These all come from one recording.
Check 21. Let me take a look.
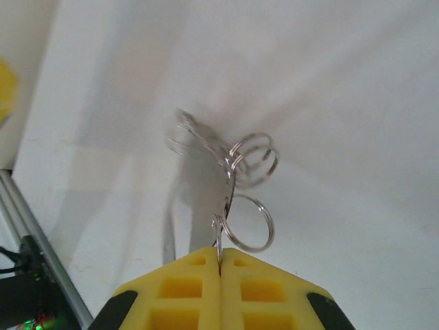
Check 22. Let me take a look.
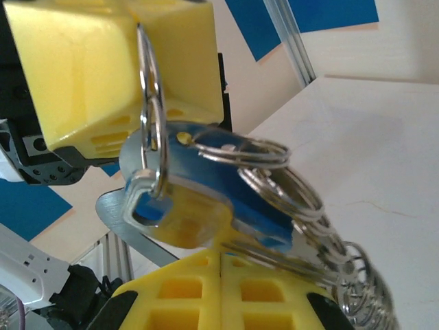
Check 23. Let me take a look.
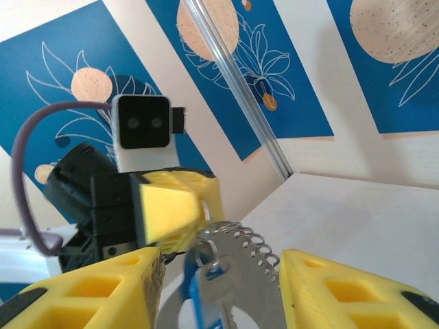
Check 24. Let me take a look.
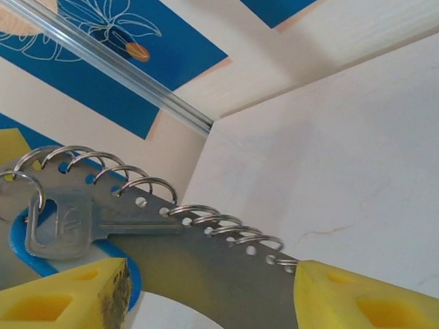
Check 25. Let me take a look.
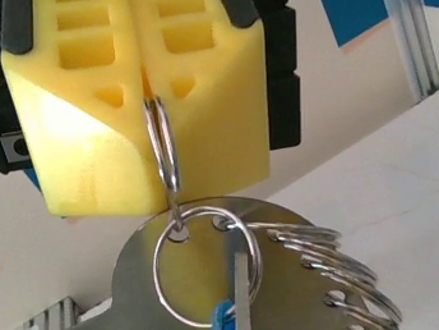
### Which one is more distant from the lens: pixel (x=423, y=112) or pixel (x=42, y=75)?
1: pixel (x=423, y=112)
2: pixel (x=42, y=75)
1

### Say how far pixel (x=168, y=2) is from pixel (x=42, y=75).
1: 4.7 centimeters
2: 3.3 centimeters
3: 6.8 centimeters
2

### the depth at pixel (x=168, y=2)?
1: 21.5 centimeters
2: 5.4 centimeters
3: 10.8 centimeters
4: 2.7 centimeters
3

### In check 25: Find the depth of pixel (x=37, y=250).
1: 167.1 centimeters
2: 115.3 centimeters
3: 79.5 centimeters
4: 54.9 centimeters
3

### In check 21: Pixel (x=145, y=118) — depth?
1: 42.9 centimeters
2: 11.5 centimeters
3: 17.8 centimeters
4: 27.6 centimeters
4

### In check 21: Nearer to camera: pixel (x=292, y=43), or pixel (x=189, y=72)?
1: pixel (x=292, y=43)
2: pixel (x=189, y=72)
1

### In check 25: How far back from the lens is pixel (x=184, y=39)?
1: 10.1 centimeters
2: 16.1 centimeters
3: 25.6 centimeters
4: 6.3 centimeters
1

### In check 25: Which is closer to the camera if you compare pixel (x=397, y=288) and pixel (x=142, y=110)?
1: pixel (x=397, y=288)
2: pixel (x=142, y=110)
2

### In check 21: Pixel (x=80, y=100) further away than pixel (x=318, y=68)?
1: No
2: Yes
2

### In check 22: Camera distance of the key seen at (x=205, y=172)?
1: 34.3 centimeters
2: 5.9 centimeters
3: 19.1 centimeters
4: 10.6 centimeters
2

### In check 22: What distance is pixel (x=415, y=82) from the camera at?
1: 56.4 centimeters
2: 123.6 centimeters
1

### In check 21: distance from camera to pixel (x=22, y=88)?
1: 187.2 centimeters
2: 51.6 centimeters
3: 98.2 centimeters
2

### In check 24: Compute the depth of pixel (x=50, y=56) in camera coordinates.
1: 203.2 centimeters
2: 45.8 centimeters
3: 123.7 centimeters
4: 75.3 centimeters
4

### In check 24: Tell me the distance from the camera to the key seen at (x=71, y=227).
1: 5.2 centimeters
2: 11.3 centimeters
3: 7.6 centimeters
2

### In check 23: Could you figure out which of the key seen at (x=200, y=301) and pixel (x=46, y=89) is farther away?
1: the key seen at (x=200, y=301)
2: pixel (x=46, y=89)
2

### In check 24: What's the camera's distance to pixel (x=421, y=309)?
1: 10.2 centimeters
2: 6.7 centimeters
2

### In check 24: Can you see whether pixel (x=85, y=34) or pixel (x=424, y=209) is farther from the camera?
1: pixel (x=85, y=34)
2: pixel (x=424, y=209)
1

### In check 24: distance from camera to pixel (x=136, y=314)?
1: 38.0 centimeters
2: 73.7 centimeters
2

